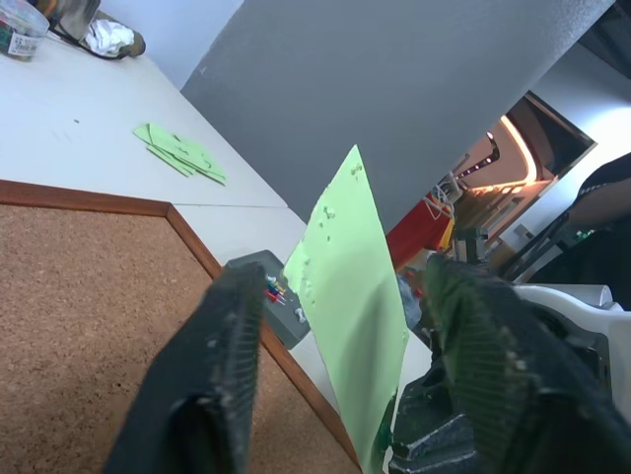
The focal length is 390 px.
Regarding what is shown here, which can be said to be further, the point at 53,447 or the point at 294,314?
the point at 294,314

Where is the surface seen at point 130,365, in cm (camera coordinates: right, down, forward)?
(-8.6, 5.9, 18.0)

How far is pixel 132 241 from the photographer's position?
0.254 metres

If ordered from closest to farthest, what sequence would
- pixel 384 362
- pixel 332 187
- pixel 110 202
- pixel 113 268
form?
1. pixel 332 187
2. pixel 384 362
3. pixel 113 268
4. pixel 110 202

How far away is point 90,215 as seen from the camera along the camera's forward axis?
0.245 m

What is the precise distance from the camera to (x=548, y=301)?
6.01 inches

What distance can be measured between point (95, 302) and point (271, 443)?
0.117 m

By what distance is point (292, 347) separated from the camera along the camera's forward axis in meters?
0.312

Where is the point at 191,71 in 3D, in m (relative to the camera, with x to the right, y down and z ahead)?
(-0.269, -0.371, 0.840)

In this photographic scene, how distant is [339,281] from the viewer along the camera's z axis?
105 mm

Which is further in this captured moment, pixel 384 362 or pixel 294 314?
pixel 294 314

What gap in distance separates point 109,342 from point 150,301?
0.042 meters

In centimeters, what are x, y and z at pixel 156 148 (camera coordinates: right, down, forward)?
(-17.8, -10.4, 43.2)

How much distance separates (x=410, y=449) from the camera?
0.089 m

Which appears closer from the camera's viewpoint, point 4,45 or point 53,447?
point 53,447

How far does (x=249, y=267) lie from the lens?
3.73 inches

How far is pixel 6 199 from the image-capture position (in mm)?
204

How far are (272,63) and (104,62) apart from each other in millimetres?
370

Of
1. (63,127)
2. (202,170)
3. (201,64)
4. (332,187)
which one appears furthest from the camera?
(201,64)

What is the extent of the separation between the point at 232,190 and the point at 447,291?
0.453 metres

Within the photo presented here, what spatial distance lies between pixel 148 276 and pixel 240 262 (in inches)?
4.68

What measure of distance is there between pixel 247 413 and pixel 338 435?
20.2 centimetres

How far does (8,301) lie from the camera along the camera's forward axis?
16.2 cm
